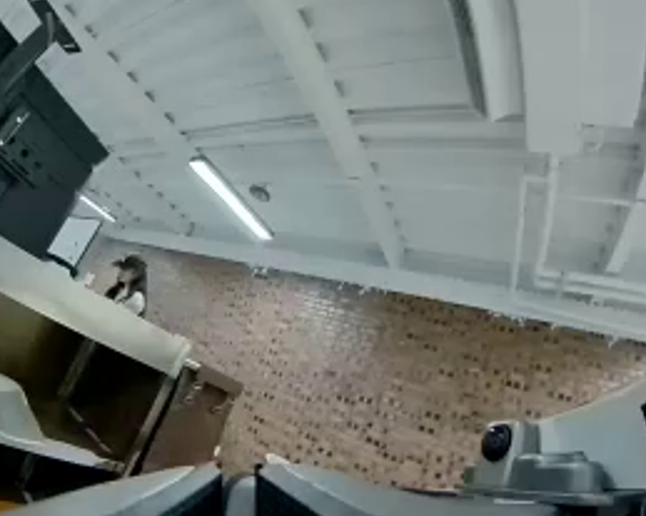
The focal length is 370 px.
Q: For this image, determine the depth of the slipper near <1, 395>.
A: Estimated at 0.53 m.
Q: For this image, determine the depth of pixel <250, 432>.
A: Estimated at 3.41 m.
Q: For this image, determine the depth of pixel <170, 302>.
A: Estimated at 4.85 m.
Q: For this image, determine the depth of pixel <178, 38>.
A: Estimated at 2.35 m.
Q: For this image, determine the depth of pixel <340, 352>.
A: Estimated at 3.57 m.
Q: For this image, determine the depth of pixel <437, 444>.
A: Estimated at 2.81 m.
